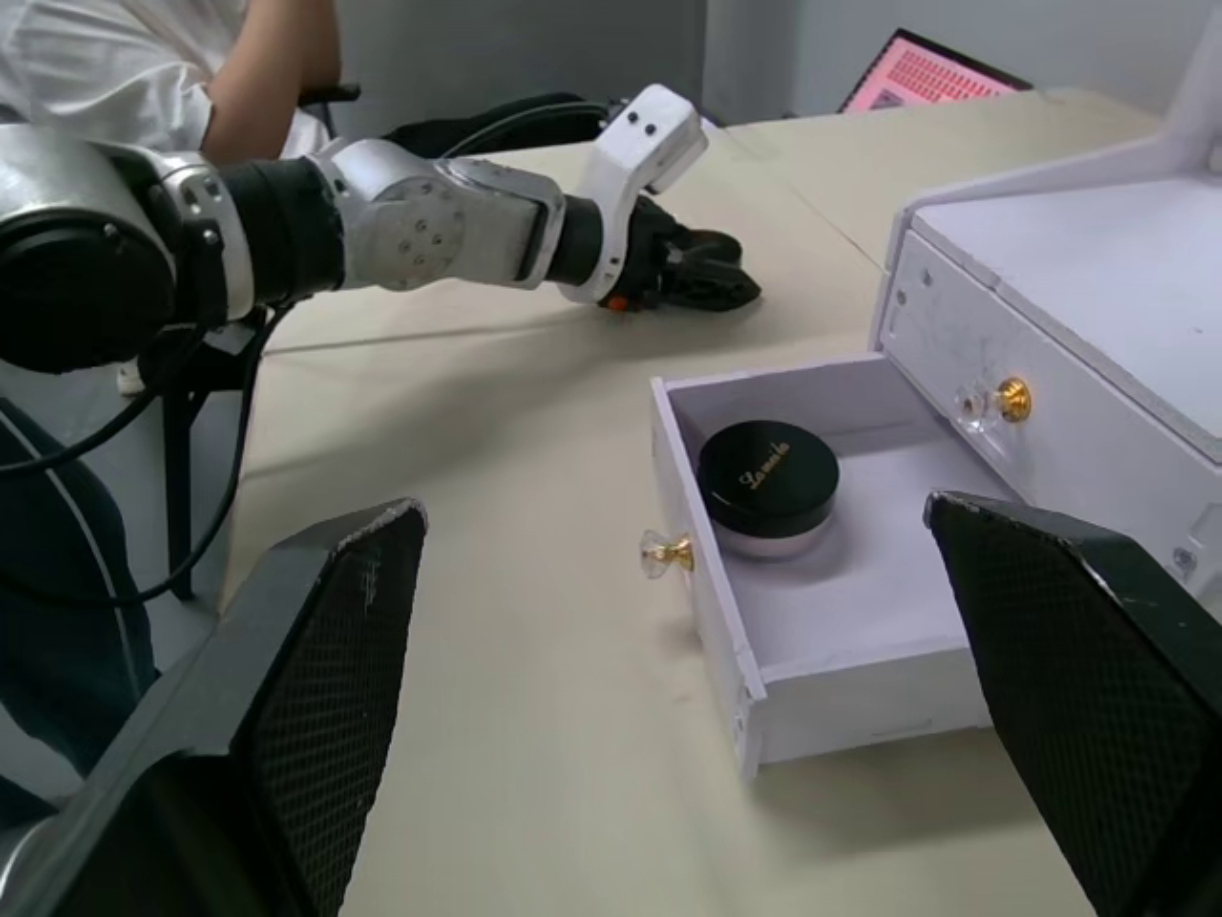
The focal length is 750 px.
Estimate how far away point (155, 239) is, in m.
0.267
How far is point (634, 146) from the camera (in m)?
0.404
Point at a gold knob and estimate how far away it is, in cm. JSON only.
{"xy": [659, 553], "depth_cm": 28.0}
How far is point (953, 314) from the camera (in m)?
0.266
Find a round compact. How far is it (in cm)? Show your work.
Location: (766, 472)
Endpoints: (768, 421), (768, 558)
Size in the image = 558 − 421 = 137 px
Physical size ≈ 5.7 cm
Distance = focal length × physical size / size in the image = 750 × 5.7 / 137 = 31.2 cm
